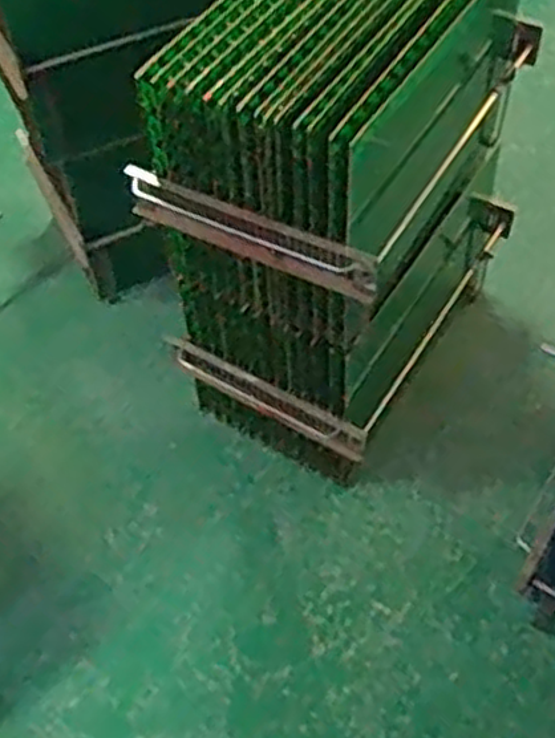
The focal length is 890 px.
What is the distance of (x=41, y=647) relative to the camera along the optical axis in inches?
60.96

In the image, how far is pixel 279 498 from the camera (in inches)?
66.58

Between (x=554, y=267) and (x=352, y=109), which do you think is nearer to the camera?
(x=352, y=109)

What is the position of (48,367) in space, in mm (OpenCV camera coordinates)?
(-484, -6, 1893)

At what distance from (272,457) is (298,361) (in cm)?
33.8

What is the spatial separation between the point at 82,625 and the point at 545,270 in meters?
1.22

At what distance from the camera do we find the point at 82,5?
148.8 centimetres

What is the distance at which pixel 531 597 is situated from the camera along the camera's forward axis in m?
1.53

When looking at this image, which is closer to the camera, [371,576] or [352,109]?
[352,109]

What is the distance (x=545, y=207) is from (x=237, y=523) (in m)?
1.10

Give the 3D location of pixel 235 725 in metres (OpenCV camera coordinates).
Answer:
(-0.066, 0.566, 1.472)

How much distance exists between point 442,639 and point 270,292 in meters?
0.66

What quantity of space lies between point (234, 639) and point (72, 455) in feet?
1.60

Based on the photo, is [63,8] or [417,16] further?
[63,8]

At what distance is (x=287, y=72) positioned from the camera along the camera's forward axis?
1155mm

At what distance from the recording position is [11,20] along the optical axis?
145.1cm

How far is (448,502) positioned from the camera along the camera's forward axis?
66.09 inches

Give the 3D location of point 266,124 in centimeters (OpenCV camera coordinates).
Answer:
(-1.4, -31.2, 111.0)

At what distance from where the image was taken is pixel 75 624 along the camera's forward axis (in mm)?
1575

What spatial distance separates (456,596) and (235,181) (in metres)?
0.83

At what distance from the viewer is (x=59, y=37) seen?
1.51 metres

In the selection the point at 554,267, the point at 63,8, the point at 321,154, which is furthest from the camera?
the point at 554,267

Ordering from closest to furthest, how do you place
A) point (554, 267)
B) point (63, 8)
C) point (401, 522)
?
point (63, 8)
point (401, 522)
point (554, 267)
